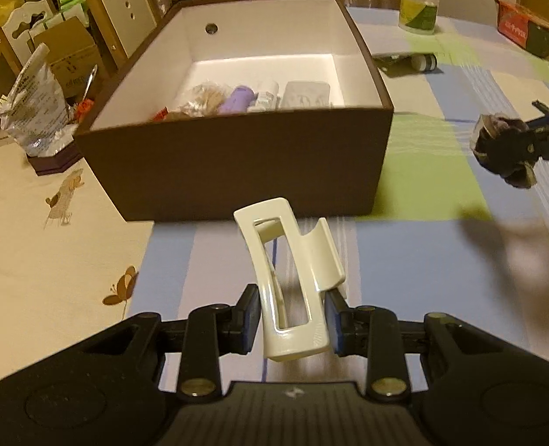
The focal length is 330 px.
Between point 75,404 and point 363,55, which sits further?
point 363,55

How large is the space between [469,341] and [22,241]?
958 mm

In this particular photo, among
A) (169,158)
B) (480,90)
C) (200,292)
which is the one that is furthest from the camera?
(480,90)

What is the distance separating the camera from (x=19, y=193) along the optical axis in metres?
0.806

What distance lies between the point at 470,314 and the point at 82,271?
27.44 inches

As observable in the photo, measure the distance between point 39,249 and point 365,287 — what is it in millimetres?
785

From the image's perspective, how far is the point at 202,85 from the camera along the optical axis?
0.437 meters

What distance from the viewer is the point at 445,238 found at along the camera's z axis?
275 millimetres

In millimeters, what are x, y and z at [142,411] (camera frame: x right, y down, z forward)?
(-26, 36, 51)

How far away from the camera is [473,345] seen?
0.074 m

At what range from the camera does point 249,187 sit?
27.1 cm

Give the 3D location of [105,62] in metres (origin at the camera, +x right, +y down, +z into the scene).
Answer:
(-0.595, -0.545, 0.922)

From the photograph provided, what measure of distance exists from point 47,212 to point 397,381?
37.06 inches

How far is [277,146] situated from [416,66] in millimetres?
374

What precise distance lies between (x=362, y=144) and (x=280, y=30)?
348 mm

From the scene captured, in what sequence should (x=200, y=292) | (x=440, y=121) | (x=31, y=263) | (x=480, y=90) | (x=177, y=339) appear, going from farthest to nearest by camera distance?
(x=31, y=263)
(x=480, y=90)
(x=440, y=121)
(x=200, y=292)
(x=177, y=339)

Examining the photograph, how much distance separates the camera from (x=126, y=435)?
0.045m

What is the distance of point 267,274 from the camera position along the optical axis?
0.496ft

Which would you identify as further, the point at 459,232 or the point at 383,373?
the point at 459,232

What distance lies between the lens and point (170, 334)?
0.317ft

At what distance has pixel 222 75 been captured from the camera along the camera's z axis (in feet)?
1.563

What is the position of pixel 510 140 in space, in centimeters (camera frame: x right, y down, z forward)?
(15.1, -5.3, 16.5)

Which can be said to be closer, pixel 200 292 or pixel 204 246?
pixel 200 292
